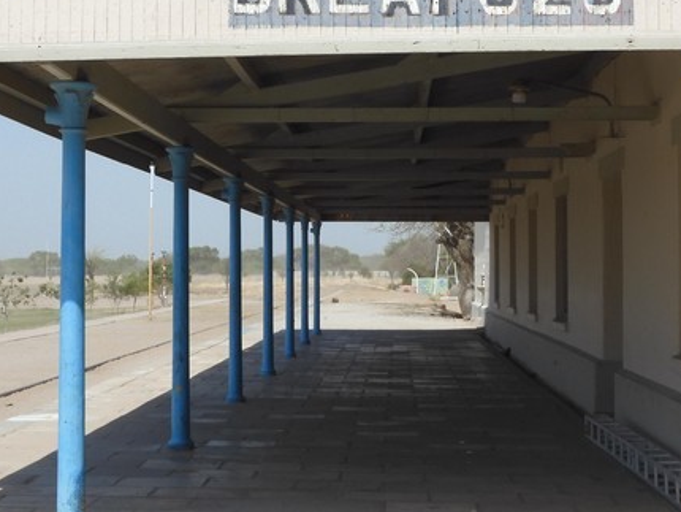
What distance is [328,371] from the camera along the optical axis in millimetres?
18687

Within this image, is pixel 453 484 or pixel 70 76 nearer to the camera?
pixel 70 76

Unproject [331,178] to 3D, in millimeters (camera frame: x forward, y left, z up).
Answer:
(15818, 116, 1051)

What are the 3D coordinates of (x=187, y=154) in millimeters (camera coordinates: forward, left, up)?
(10239, 1331, 885)

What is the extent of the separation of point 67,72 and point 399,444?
5.44 meters

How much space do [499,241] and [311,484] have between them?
16.0m

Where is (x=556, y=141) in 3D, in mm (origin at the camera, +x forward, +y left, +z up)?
(14705, -2743, 1447)

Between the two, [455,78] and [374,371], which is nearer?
[455,78]

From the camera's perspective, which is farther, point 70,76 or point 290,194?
point 290,194

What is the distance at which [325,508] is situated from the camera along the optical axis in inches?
325

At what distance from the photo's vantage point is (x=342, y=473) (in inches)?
379

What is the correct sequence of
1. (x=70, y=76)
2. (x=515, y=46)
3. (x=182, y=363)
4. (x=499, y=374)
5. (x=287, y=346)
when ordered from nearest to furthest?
(x=515, y=46)
(x=70, y=76)
(x=182, y=363)
(x=499, y=374)
(x=287, y=346)

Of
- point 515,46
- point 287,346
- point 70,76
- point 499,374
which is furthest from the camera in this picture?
point 287,346

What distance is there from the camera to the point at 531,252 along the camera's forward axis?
1945cm

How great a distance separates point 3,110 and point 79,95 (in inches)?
51.8

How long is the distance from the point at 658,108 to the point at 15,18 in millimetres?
5608

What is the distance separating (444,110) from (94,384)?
30.5 feet

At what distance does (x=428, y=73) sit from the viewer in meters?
8.87

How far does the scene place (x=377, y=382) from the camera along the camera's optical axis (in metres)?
17.0

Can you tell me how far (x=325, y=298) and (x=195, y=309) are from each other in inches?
490

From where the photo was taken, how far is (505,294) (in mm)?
23210

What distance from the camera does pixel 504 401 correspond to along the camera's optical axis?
1465 cm

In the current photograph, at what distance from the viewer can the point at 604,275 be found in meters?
12.4
